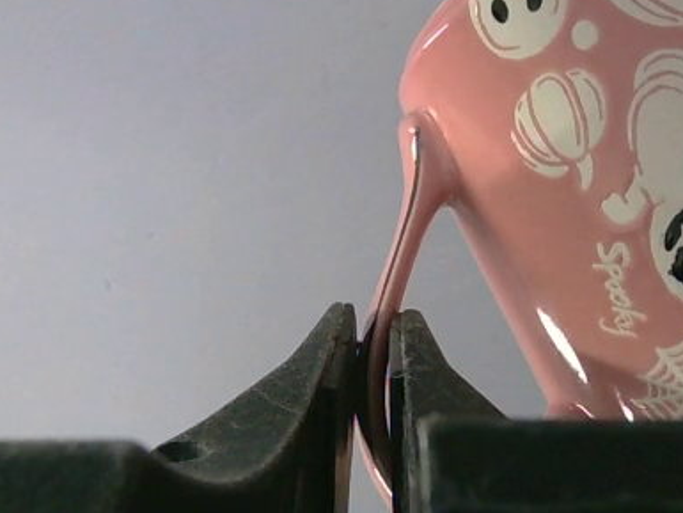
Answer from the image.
pixel (288, 297) z distance from camera (inches) ... 24.2
the pink ghost-and-pumpkin mug located at (676, 155) z distance from camera (inches) ... 4.5
pixel (430, 387) z distance from camera (inches) ... 3.8
pixel (359, 206) z distance from camera (inches) ... 24.0
pixel (501, 4) z distance from camera (inches) ... 4.9
pixel (566, 272) z distance from camera (inches) ... 5.0
the pink ghost-and-pumpkin mug located at (676, 155) → pixel (416, 100) length (inches) ... 2.1
